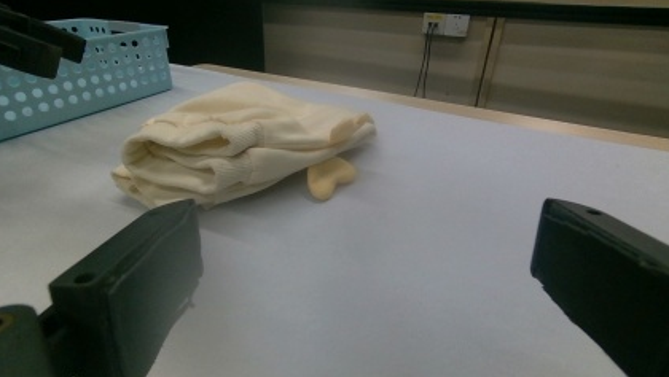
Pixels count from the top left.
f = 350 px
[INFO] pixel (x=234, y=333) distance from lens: 17 cm.
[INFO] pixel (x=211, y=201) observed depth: 24 cm.
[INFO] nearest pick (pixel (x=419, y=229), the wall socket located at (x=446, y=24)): Pixel (x=419, y=229).
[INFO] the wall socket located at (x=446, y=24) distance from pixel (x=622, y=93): 65 cm.
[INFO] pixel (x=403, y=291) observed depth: 19 cm.
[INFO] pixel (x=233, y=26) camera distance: 142 cm.
